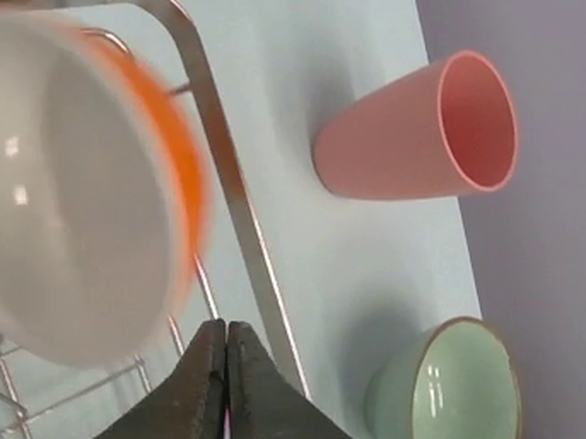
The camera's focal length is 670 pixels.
Question: How much is the width of the pink tumbler at pixel (x=434, y=132)?
a: 7.0 cm
b: 10.0 cm
Answer: a

Question: How do the pink tumbler at pixel (x=434, y=132) and the pale green bowl at pixel (x=441, y=397) compare, which is closer to the camera?
a: the pink tumbler
b: the pale green bowl
Answer: a

Question: How much length does the pink tumbler at pixel (x=434, y=132) have?
a: 18.7 cm
b: 11.7 cm
c: 29.8 cm
Answer: b

